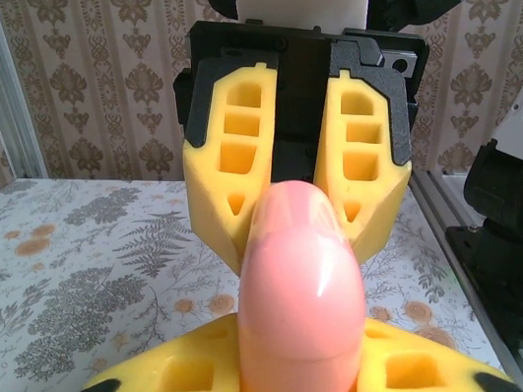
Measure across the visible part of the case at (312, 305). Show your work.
Actual size: about 2.0 cm
Edge pixels: (238, 305), (364, 305)
Size in the image = 364 - 238 = 126 px
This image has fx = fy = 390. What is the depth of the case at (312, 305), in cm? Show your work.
Depth = focal length * actual size / size in the image = 390 * 2.0 / 126 = 6.2 cm
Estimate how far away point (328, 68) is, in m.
0.143
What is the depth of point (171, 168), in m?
0.745
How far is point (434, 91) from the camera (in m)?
0.649
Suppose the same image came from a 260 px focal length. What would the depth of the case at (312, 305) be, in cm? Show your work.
Depth = focal length * actual size / size in the image = 260 * 2.0 / 126 = 4.1 cm
